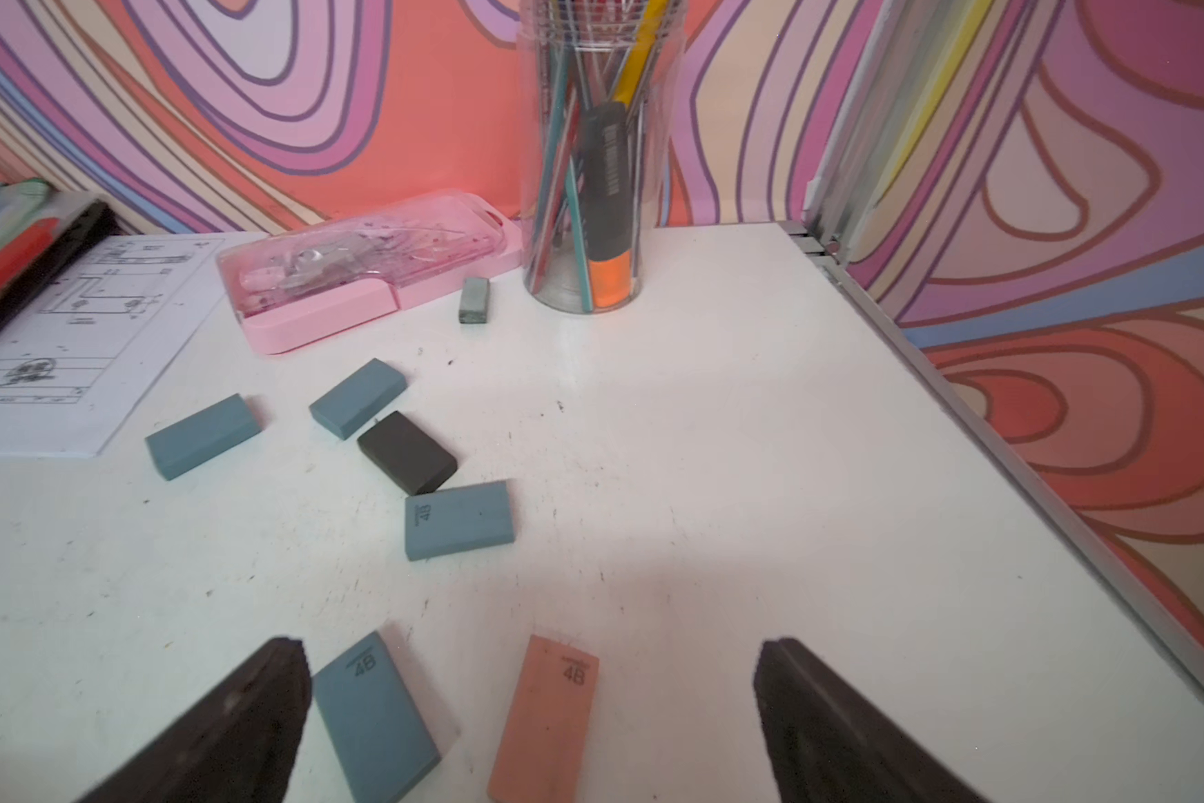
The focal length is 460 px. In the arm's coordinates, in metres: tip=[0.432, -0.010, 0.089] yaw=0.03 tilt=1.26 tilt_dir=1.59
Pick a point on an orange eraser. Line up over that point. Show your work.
Orange eraser: at (547, 726)
Spot straight below the gripper: (543, 755)
Gap right in the image ≈ 0.001 m
Gap up in the image ≈ 0.007 m
Image right, in the arm's axes = (cos(yaw), sin(yaw)) = (cos(0.03), sin(0.03)) = (1.000, 0.030)
Image up, in the arm's axes = (-sin(yaw), cos(yaw)) = (-0.030, 1.000)
Move = gap right * image right + gap up * image up = 0.001 * (1.000, 0.030) + 0.007 * (-0.030, 1.000) = (0.001, 0.007) m
Target = tip + move = (0.432, -0.010) + (0.001, 0.007) = (0.433, -0.003) m
Length of the move = sqrt(0.001^2 + 0.007^2) = 0.007 m
Lined up to begin with (within 0.02 m)? 0.007 < 0.02, so yes
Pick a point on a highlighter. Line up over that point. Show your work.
Highlighter: at (606, 181)
Spot straight below the gripper: (543, 755)
Gap right in the image ≈ 0.031 m
Gap up in the image ≈ 0.241 m
Image right, in the arm's axes = (cos(yaw), sin(yaw)) = (cos(0.03), sin(0.03)) = (1.000, 0.030)
Image up, in the arm's axes = (-sin(yaw), cos(yaw)) = (-0.030, 1.000)
Move = gap right * image right + gap up * image up = 0.031 * (1.000, 0.030) + 0.241 * (-0.030, 1.000) = (0.024, 0.242) m
Target = tip + move = (0.432, -0.010) + (0.024, 0.242) = (0.456, 0.232) m
Length of the move = sqrt(0.024^2 + 0.242^2) = 0.243 m
Lined up to begin with (within 0.02 m)? 0.243 >= 0.02, so no
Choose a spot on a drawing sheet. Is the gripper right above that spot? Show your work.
Drawing sheet: at (43, 345)
Spot straight below the gripper: (543, 755)
Gap right in the image ≈ -0.308 m
Gap up in the image ≈ 0.189 m
Image right, in the arm's axes = (cos(yaw), sin(yaw)) = (cos(0.03), sin(0.03)) = (1.000, 0.030)
Image up, in the arm's axes = (-sin(yaw), cos(yaw)) = (-0.030, 1.000)
Move = gap right * image right + gap up * image up = -0.308 * (1.000, 0.030) + 0.189 * (-0.030, 1.000) = (-0.314, 0.180) m
Target = tip + move = (0.432, -0.010) + (-0.314, 0.180) = (0.118, 0.170) m
Length of the move = sqrt((-0.314)^2 + 0.180^2) = 0.362 m
Lined up (within 0.02 m)? 0.362 >= 0.02, so no
